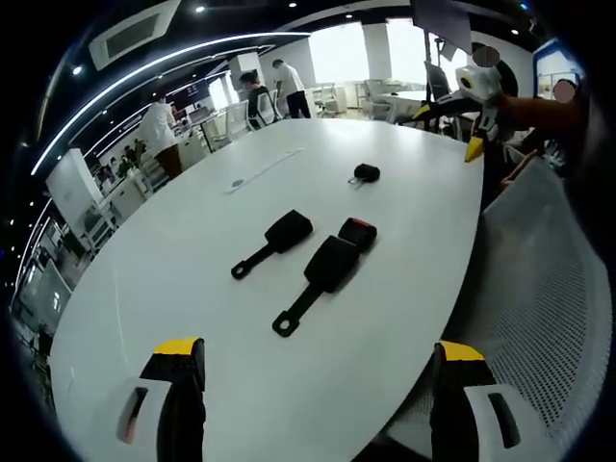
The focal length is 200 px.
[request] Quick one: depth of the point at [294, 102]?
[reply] 289.1 centimeters.
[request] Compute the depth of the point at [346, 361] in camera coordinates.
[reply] 20.9 centimeters.
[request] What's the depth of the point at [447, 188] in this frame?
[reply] 38.9 centimeters.
